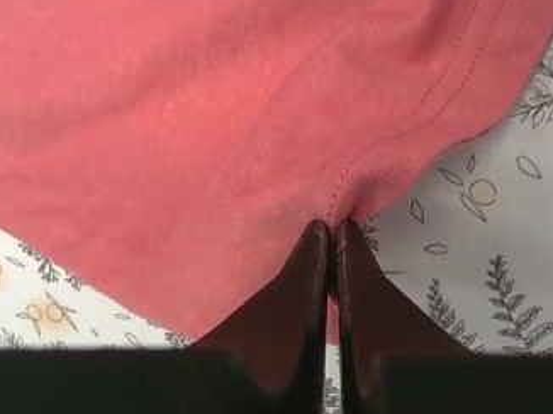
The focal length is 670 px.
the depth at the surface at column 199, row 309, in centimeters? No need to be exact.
It's about 21 cm away.
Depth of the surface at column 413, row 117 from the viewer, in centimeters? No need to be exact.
Its depth is about 17 cm.
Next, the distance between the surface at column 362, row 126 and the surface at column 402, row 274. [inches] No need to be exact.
About 2 in.
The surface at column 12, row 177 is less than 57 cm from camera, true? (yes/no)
Yes.
